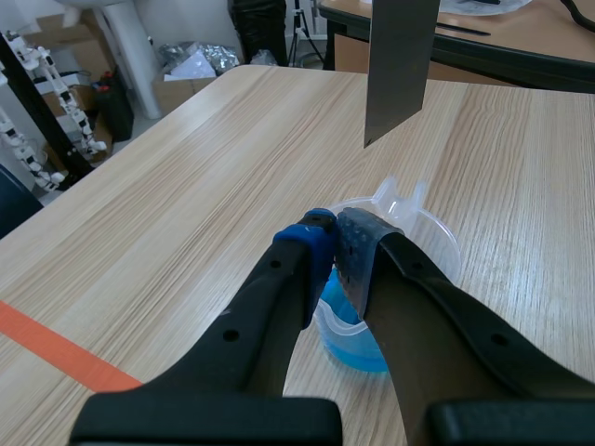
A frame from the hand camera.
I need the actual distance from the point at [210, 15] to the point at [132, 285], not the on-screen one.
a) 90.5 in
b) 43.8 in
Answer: a
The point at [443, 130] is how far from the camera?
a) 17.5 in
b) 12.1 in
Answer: a
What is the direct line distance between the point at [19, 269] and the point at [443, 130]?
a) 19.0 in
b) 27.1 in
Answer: a
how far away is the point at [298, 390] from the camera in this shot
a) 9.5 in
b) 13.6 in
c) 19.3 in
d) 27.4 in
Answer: a
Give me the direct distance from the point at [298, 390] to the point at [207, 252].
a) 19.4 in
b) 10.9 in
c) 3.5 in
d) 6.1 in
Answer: d
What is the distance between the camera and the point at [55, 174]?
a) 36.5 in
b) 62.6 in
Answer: b
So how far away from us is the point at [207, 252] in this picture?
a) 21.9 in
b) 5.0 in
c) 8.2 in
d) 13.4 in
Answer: d
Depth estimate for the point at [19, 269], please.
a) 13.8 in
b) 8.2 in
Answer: a
